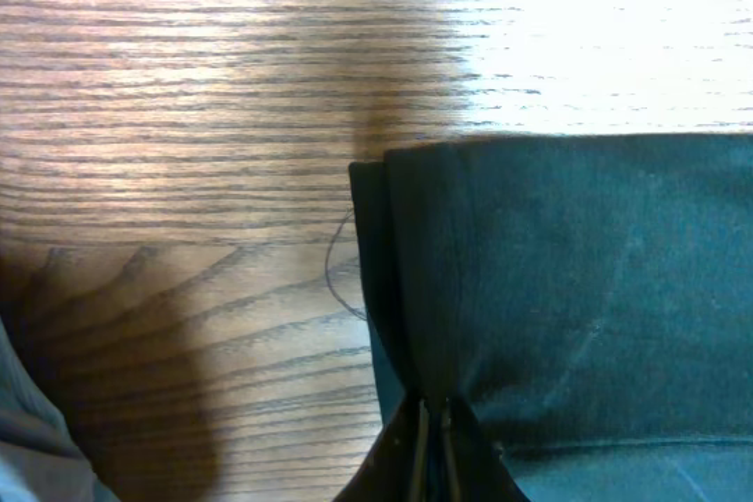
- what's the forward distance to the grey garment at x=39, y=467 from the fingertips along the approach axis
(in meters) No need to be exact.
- 0.03 meters
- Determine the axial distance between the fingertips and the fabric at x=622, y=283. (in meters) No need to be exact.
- 0.06 meters
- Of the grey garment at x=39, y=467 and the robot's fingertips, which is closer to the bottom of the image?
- the grey garment at x=39, y=467
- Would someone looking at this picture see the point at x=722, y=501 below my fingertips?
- yes
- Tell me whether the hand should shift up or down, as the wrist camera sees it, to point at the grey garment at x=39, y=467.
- down
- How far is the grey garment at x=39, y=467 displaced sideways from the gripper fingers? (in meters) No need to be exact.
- 0.13 meters to the left
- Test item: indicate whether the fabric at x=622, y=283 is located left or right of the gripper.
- right
